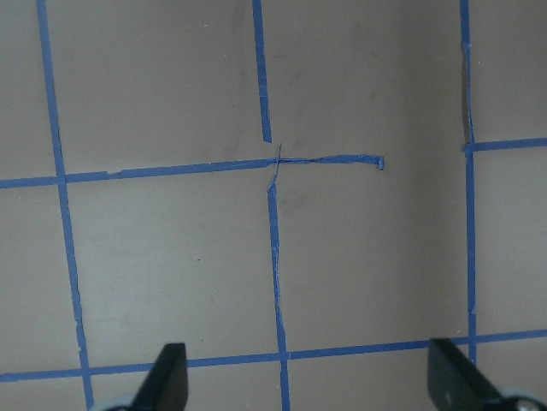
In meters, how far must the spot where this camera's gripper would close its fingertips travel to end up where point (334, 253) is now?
0.331

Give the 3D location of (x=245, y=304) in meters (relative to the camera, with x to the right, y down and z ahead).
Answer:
(-0.037, 0.122, 0.491)

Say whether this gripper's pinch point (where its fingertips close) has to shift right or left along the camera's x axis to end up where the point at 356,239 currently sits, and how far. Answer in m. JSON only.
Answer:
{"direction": "right", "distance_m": 0.087}

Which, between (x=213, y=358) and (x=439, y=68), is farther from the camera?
(x=213, y=358)

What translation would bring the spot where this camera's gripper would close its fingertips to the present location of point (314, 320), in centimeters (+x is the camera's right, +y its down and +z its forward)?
(3.6, 8.5, 33.5)

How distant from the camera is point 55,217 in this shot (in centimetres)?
47.4

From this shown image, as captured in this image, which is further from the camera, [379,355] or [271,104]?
[379,355]

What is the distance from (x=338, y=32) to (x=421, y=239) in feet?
0.866

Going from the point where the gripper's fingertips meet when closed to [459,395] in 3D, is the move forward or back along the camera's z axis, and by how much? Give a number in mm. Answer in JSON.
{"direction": "back", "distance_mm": 40}

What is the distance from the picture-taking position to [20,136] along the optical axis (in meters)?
0.461

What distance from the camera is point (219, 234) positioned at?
0.481 m

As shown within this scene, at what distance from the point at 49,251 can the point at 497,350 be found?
1.871 ft

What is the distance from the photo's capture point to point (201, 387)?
503mm

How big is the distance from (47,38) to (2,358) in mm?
393

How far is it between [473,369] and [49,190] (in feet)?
1.584

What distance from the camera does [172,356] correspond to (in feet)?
0.438

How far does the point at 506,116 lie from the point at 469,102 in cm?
4.8

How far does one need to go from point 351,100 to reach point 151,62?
0.770 ft

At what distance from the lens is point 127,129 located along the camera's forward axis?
463mm

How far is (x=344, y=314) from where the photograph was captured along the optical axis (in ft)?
1.624

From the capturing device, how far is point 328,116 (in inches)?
18.38

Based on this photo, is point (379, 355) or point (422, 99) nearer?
point (422, 99)

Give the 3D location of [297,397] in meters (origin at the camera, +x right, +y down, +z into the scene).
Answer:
(0.029, 0.244, 0.506)

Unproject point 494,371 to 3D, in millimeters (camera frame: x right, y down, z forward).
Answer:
(281, 212, 507)

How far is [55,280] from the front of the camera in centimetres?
48.3
